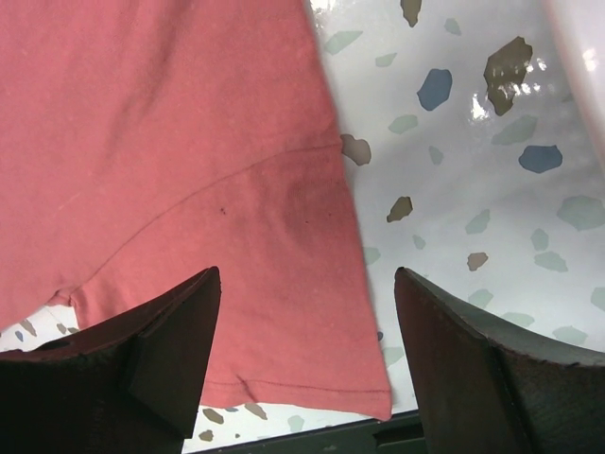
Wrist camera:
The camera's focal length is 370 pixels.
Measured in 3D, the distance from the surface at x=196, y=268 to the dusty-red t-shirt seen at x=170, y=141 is 74 millimetres.
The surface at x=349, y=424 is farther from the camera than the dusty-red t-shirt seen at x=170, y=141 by 74 millimetres.
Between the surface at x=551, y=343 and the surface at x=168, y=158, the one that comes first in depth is the surface at x=551, y=343.
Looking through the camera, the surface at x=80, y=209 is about 214 millimetres away.
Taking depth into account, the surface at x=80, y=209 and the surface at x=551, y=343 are 233 millimetres apart.
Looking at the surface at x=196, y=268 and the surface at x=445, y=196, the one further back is the surface at x=196, y=268.
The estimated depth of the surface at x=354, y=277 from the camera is 195 millimetres.
